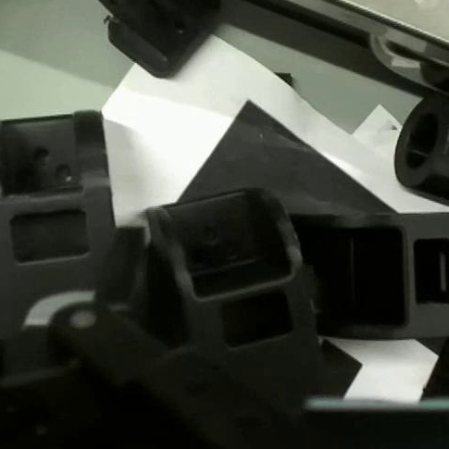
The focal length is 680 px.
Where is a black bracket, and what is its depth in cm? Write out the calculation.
Position in the image: (43, 215)
Endpoints: (32, 118), (50, 295)
Apparent size = √((50 - 32)² + (295 - 118)²) = 178 px
True size ≈ 6.2 cm
Depth = focal length × true size / apparent size = 680 × 6.2 / 178 = 23.7 cm
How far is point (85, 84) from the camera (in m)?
0.266
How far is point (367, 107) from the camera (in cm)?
29.2
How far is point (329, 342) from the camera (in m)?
0.280
